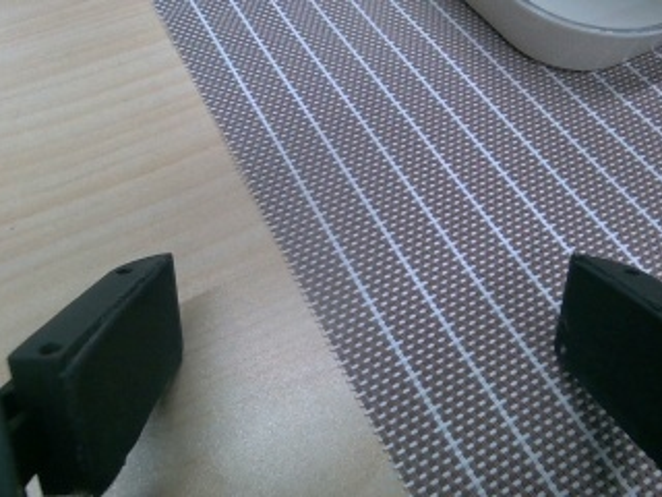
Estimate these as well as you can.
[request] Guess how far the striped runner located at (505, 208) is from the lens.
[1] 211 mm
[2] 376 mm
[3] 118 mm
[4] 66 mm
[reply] [3]
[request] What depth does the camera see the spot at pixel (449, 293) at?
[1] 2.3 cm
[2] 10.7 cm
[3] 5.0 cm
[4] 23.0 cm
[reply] [2]
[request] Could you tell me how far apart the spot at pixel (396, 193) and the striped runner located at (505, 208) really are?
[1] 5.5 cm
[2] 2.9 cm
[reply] [2]
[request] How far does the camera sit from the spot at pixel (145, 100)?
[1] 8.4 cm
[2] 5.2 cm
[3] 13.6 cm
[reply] [3]
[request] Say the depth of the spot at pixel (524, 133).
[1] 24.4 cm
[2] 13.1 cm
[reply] [2]
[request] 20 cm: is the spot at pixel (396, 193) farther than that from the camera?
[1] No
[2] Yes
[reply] [1]
